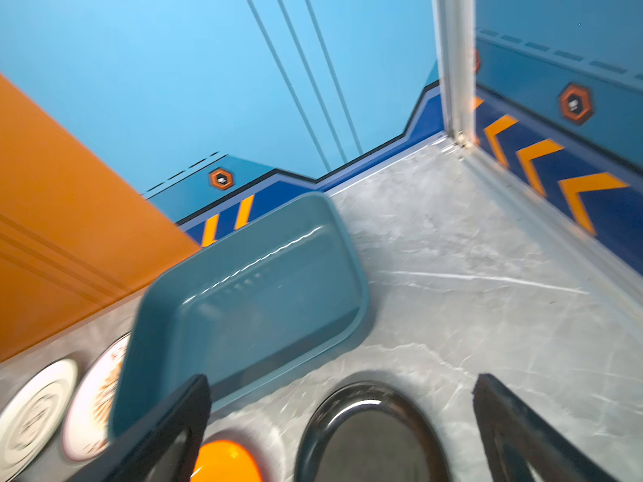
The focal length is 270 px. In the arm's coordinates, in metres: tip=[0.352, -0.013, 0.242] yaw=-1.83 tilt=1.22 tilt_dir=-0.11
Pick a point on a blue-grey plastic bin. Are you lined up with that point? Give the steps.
Blue-grey plastic bin: at (256, 310)
Spot straight below the gripper: (425, 449)
Offset right in the image: about -0.223 m
Offset up in the image: about 0.173 m
Image right, in the arm's axes = (cos(yaw), sin(yaw)) = (cos(-1.83), sin(-1.83)) = (-0.256, -0.967)
Image up, in the arm's axes = (-sin(yaw), cos(yaw)) = (0.967, -0.256)
Move = offset right * image right + offset up * image up = -0.223 * (-0.256, -0.967) + 0.173 * (0.967, -0.256) = (0.224, 0.171) m
Goal = tip + move = (0.352, -0.013) + (0.224, 0.171) = (0.576, 0.158) m
Length of the move = sqrt(0.224^2 + 0.171^2) = 0.282 m
Lined up (within 0.02 m)? 0.282 >= 0.02, so no
